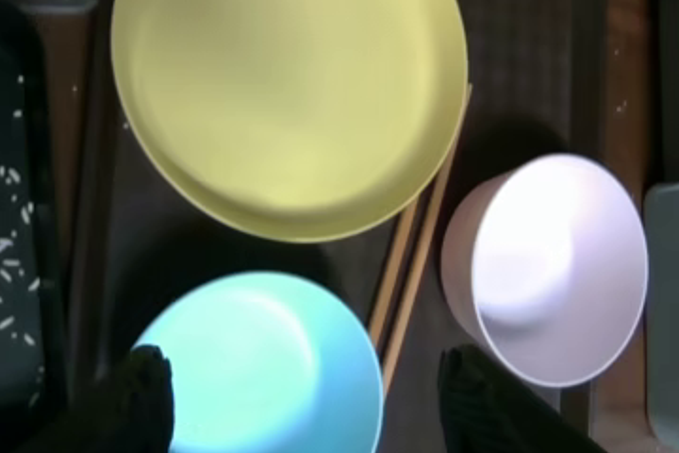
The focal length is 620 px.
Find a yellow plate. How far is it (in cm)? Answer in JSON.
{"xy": [289, 53], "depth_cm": 31.6}
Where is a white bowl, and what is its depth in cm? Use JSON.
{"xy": [546, 250], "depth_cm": 37.1}
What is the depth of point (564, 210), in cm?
36.2
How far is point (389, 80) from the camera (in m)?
0.336
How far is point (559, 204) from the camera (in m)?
0.361
